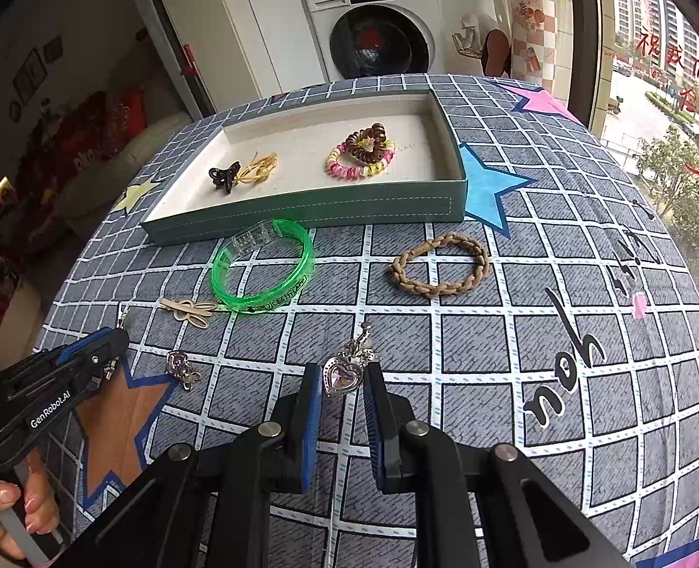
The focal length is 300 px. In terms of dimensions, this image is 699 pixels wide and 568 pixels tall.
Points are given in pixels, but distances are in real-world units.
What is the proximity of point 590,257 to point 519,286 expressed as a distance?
0.071m

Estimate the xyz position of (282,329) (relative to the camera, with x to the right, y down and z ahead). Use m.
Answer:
(-0.040, 0.027, 0.173)

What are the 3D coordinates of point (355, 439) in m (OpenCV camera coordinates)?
(0.003, 0.074, 0.128)

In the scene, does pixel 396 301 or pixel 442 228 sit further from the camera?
pixel 442 228

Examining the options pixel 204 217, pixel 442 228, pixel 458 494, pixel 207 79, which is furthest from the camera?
pixel 207 79

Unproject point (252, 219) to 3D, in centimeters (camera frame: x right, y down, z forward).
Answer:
(-7.5, -5.0, 21.9)

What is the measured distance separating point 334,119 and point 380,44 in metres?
1.073

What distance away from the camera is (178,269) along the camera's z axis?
22.9cm

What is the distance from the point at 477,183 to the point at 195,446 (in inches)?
10.98

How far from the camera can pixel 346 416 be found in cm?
13.6

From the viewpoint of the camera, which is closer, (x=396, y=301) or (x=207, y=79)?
(x=396, y=301)

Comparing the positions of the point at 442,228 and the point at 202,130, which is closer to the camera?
the point at 442,228

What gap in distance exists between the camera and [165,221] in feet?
0.742

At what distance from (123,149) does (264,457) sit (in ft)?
4.647

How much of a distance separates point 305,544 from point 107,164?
153.0cm

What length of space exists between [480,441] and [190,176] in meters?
0.373

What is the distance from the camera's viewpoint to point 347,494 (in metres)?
0.113

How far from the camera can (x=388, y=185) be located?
0.594 ft

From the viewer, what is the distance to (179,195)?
0.287 meters

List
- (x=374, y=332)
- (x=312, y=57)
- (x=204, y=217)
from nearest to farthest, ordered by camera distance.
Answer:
(x=374, y=332), (x=204, y=217), (x=312, y=57)

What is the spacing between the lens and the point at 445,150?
238 millimetres

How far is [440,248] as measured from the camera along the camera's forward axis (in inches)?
7.42

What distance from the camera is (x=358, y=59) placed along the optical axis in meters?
1.096
